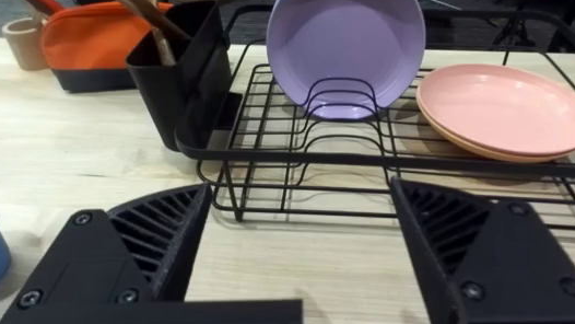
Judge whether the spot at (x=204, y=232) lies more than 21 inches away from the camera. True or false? false
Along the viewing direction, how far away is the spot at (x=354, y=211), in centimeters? about 37.8 centimeters
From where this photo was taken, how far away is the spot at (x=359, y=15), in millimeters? about 445 millimeters
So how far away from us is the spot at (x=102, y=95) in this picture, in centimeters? about 53.9 centimeters
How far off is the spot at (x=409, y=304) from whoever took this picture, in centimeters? about 30.7 centimeters
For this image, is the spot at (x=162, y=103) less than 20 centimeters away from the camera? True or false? false
